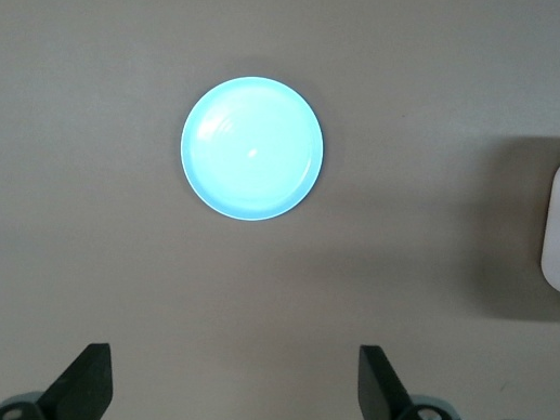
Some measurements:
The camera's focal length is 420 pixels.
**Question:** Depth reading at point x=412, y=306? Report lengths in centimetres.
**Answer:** 60.2

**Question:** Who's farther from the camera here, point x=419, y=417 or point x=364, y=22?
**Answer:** point x=364, y=22

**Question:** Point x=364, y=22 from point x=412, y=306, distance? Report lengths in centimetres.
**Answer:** 39.2

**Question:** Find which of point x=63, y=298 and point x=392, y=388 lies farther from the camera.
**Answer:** point x=63, y=298

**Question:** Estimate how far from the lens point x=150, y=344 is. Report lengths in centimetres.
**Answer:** 59.7

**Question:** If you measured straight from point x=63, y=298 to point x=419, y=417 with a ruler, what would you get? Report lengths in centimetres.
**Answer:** 59.2

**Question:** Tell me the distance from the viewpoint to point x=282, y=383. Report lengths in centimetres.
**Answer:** 61.2

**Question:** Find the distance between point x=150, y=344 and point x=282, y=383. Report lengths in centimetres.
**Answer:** 20.0

